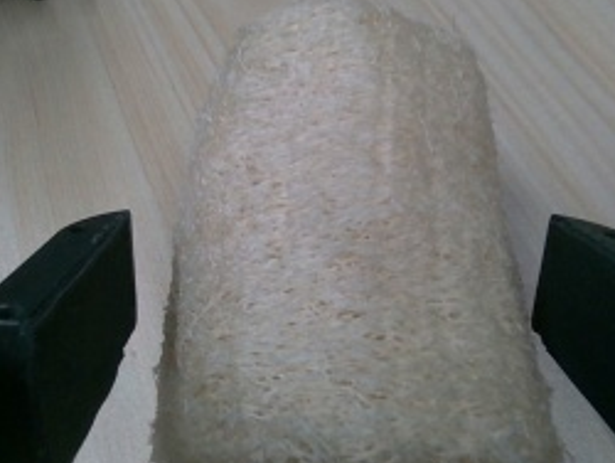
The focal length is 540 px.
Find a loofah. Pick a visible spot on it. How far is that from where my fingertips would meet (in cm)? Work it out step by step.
Where the fingertips would meet: pixel (324, 232), depth ~ 11.2 cm
Loofah: pixel (353, 252), depth ~ 7.5 cm
Ahead = object depth - fingertip depth = 7.5 - 11.2 = -3.7 cm
Right of the fingertips ~ 0.1 cm
Down from the fingertips ~ 0.1 cm
Straight-line distance = sqrt(ahead**2 + right**2 + down**2) = sqrt((-3.7)**2 + 0.1**2 + 0.1**2) = 3.7 cm
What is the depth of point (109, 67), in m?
0.18
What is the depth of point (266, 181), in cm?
8.4
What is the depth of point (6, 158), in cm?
16.3
